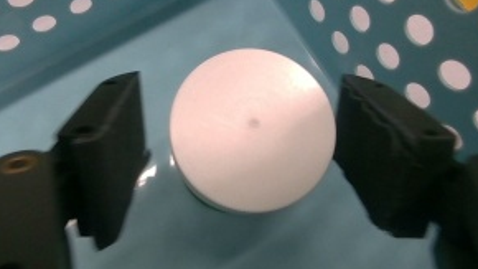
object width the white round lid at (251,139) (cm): 4.0
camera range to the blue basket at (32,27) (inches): 5.0
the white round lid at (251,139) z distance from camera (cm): 8.5
